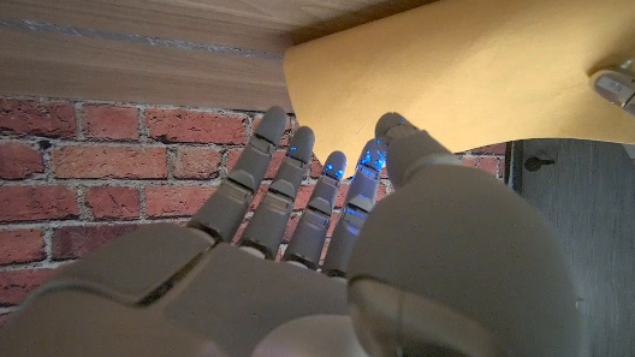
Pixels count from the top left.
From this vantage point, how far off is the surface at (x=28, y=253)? 45.2cm
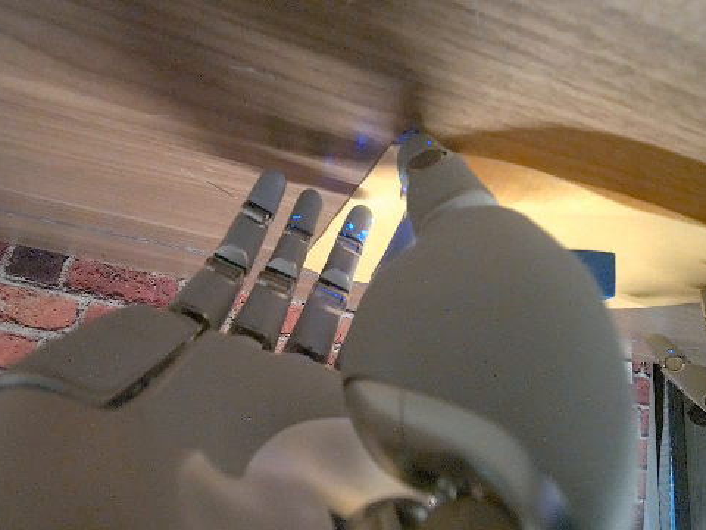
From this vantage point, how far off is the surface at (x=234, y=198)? 16.6cm
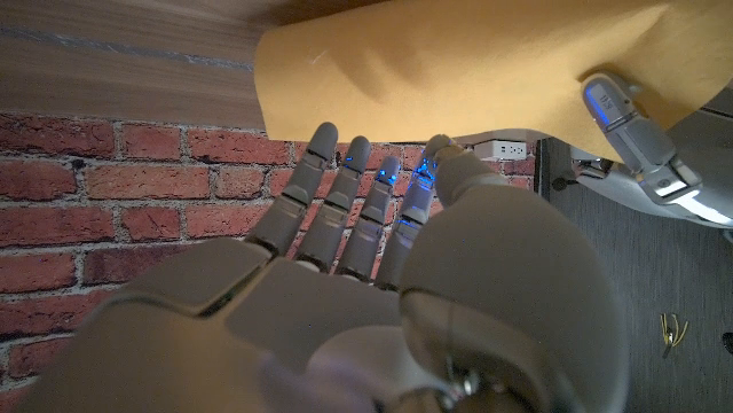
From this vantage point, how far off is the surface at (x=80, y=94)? 33.8cm
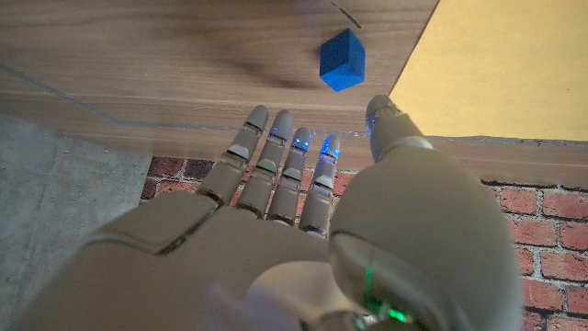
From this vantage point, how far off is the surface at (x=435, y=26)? 13.0cm
